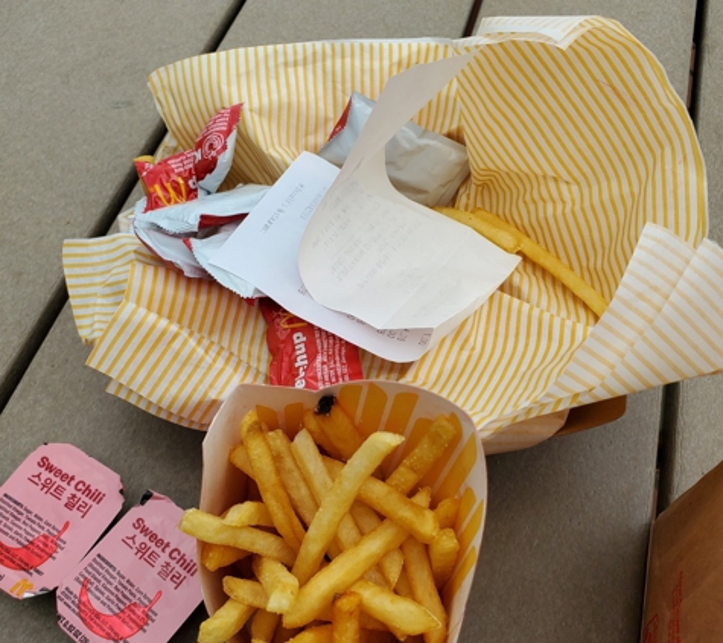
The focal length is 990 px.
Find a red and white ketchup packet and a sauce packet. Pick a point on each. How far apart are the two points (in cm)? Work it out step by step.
Red and white ketchup packet: at (192, 165), depth ≈ 47.4 cm
Sauce packet: at (133, 579), depth ≈ 42.5 cm
Gap in the image plane ≈ 18.5 cm
Depth gap = 47.4 - 42.5 = 4.9 cm
Total distance = sqrt(gap in the image plane^2 + depth gap^2) = sqrt(18.5^2 + 4.9^2) = 19.1 cm
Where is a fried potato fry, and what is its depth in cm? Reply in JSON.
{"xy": [530, 250], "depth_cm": 46.7}
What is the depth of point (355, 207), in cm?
46.5
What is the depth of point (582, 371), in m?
0.384
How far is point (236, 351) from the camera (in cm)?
45.3
